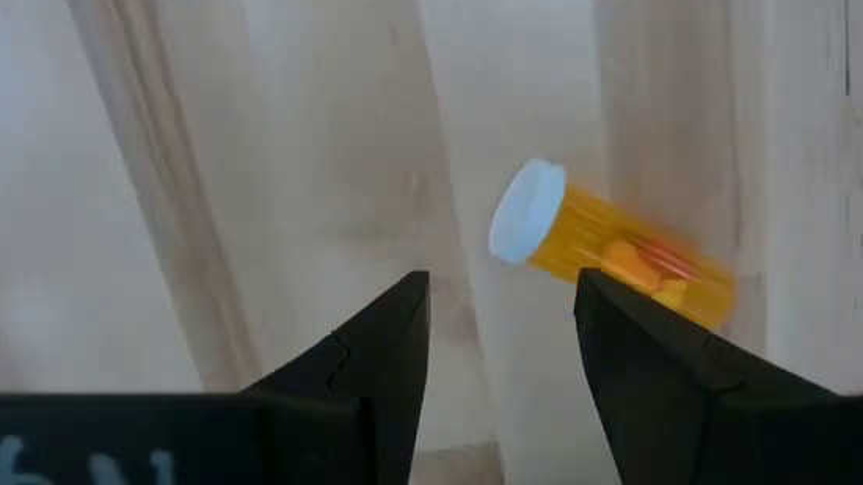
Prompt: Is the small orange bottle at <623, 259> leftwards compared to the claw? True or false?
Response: False

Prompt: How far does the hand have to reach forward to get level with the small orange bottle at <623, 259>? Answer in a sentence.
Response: Ignoring sideways offset, the small orange bottle at <623, 259> is ahead of the fingertips along the approach axis by 3.2 cm.

